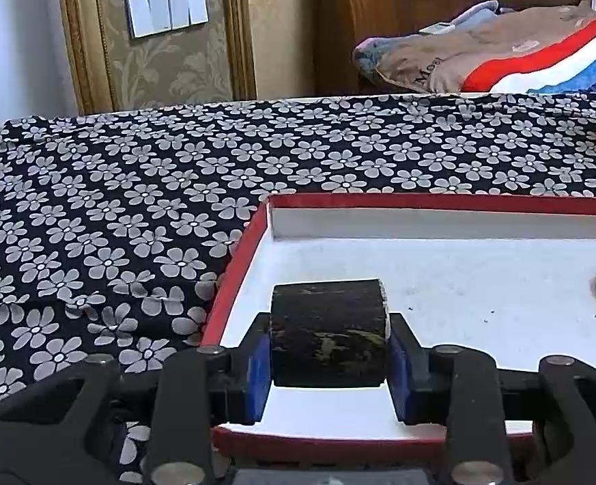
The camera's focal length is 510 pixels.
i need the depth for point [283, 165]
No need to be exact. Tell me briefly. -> 49 cm, roughly.
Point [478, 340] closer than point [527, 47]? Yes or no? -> Yes.
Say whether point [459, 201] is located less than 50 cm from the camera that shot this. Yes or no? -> Yes.
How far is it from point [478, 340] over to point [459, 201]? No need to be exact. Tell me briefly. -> Just about 11 cm.
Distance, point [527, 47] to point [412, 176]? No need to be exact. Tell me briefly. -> They're about 103 cm apart.
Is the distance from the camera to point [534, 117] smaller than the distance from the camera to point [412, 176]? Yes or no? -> No.
